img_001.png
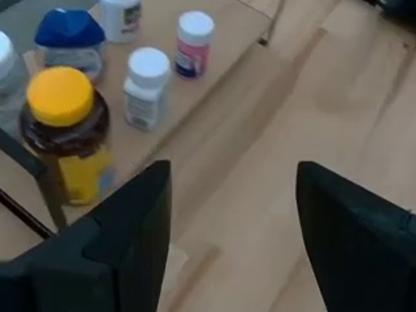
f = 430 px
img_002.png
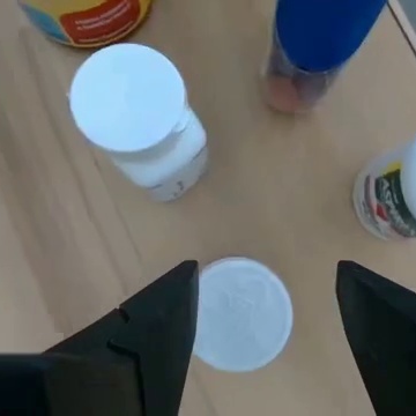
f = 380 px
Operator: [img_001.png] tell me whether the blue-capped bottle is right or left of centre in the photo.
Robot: left
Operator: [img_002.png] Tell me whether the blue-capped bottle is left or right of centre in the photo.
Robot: right
